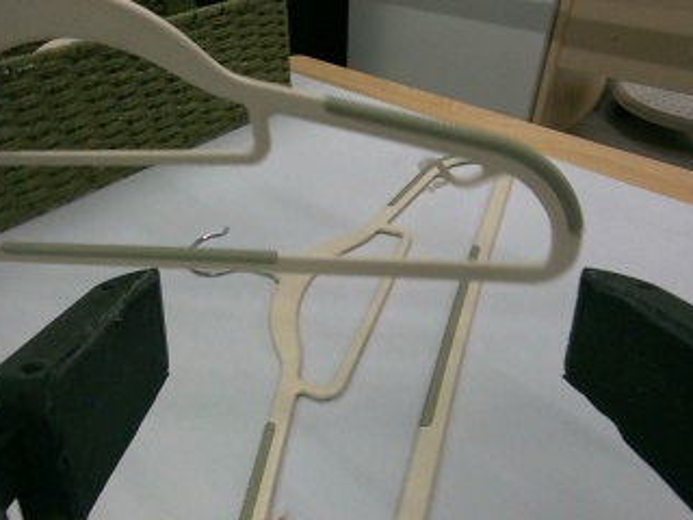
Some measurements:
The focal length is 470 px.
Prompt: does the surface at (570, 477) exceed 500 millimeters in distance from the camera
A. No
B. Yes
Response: A

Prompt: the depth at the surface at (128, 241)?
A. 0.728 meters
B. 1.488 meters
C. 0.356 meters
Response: C

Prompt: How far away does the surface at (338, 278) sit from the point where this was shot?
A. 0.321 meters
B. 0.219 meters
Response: A

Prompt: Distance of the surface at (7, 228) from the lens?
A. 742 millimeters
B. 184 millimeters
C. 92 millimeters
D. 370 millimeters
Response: D

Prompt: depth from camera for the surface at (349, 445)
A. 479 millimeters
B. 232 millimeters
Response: B

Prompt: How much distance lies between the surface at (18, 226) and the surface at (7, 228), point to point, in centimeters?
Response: 0.8 centimeters

